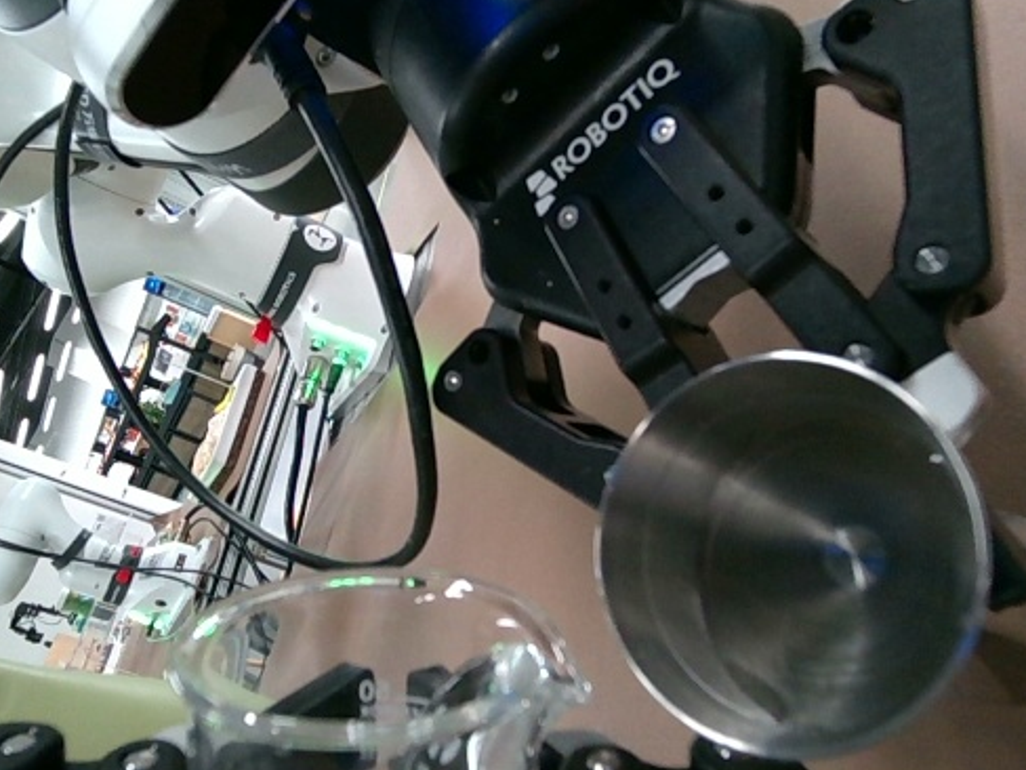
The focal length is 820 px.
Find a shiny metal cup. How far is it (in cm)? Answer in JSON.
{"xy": [795, 531], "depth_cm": 14.2}
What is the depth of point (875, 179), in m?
0.315
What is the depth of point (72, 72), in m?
0.229
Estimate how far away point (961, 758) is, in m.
0.202
